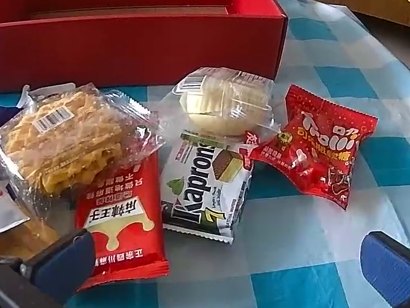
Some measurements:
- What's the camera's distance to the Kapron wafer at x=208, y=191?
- 259mm
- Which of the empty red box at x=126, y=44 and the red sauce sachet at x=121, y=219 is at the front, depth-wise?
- the red sauce sachet
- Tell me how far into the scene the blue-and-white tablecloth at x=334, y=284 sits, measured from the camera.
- 239mm
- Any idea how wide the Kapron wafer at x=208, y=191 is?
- 57mm
